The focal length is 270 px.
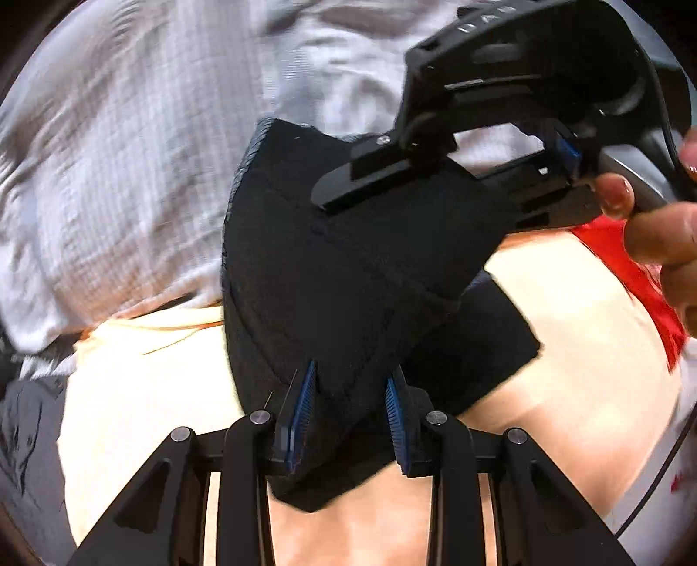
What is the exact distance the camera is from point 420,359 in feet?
0.811

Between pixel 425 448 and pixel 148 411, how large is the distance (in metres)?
0.327

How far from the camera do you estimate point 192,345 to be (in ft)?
0.992

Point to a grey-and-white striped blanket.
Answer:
(122, 174)

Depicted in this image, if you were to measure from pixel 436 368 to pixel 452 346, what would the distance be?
3.0 cm

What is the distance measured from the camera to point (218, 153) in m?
0.224

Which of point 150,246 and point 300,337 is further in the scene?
point 150,246

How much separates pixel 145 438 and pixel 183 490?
0.933ft

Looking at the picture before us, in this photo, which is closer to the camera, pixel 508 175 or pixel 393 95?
pixel 508 175

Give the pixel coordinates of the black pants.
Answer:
(349, 279)

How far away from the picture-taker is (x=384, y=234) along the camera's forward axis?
8.9 cm

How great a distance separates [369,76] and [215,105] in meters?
0.158

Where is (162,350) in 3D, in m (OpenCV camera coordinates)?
(-0.248, 0.077, 0.293)

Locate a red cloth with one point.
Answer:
[632, 279]

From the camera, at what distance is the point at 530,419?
0.202m

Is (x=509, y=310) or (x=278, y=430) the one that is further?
(x=509, y=310)

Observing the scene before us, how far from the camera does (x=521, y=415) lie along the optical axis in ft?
0.679

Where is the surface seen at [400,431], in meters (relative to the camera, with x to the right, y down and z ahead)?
(0.016, 0.041, 0.072)

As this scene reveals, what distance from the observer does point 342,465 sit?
19.7 cm

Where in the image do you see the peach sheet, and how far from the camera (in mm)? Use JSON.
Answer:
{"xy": [144, 383], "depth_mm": 258}

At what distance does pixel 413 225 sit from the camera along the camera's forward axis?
8.4 cm
